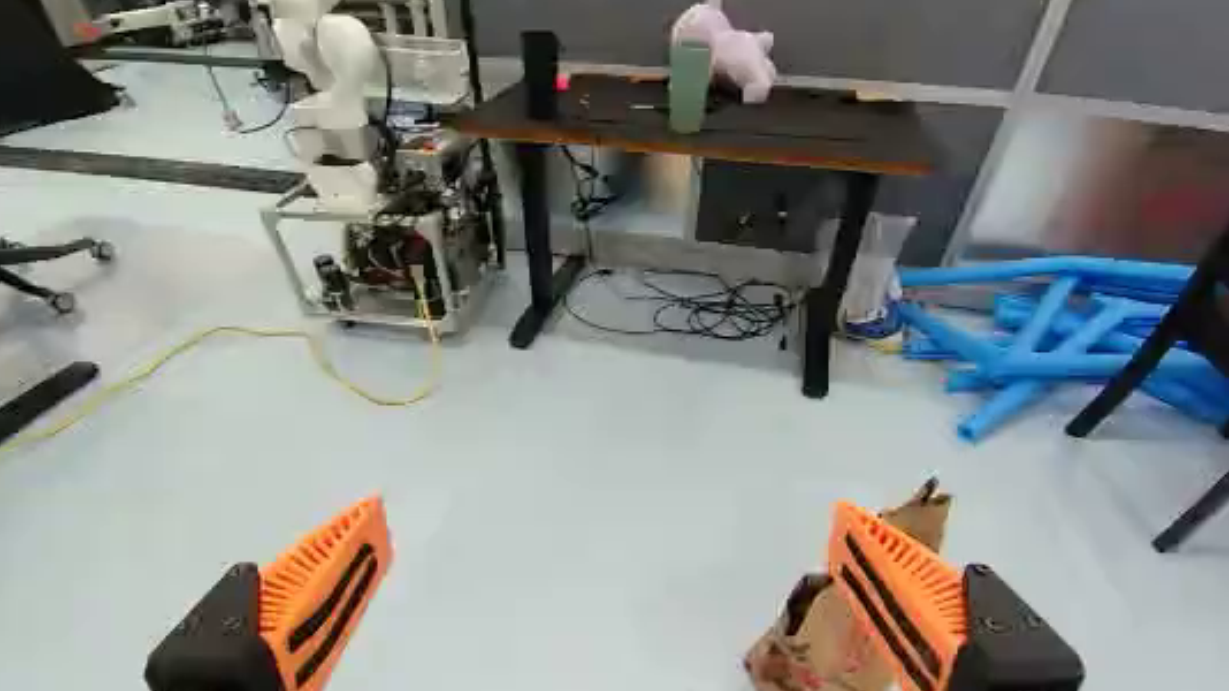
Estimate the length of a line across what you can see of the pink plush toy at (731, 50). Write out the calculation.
Actual size ≈ 28.5 cm
Edge pixels: (680, 17), (775, 78)
Size in the image = √((775 - 680)² + (78 - 17)²) = 113 px
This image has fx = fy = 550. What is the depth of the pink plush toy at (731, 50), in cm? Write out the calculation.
Depth = focal length × actual size / size in the image = 550 × 28.5 / 113 = 138.7 cm
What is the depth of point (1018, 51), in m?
1.423
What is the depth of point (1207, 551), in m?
1.144
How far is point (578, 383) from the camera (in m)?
1.571
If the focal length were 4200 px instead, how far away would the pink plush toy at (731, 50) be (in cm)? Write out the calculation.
Depth = focal length × actual size / size in the image = 4200 × 28.5 / 113 = 1059.3 cm
